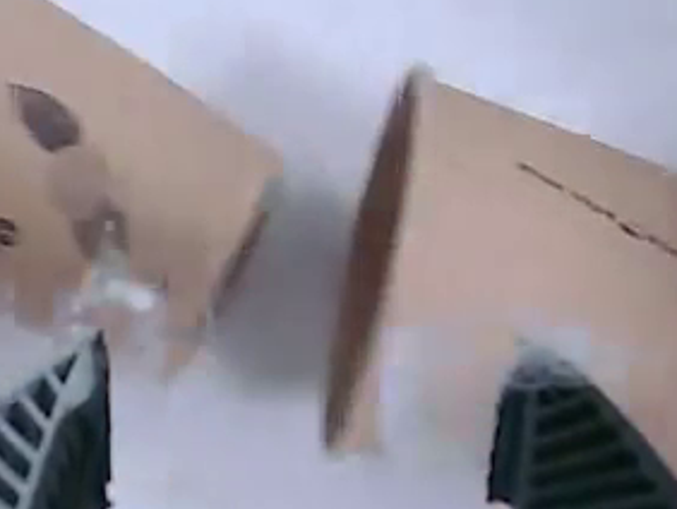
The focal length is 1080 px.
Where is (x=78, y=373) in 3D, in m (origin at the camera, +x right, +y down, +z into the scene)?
(-0.028, 0.013, 0.116)

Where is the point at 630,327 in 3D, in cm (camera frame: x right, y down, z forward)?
(4.2, 1.0, 17.1)

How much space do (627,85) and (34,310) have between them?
0.467ft

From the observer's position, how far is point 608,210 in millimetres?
175

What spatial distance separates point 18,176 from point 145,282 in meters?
0.029

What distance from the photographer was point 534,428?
115 millimetres

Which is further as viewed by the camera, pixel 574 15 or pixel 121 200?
pixel 574 15

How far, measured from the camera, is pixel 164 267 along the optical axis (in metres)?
0.188

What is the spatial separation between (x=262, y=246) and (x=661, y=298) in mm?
97

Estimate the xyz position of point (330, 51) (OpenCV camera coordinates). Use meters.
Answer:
(-0.002, -0.048, 0.256)

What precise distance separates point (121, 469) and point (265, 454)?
3.1 cm

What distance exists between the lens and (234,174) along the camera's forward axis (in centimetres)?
19.5

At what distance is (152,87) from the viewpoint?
197 millimetres

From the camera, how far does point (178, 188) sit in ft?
0.620

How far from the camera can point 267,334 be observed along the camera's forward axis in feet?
0.789

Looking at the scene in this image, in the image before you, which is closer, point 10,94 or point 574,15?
point 10,94

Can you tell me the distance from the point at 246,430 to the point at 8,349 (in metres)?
0.056

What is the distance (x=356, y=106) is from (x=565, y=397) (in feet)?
0.472

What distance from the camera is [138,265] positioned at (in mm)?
188

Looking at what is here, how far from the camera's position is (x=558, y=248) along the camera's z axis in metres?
0.169
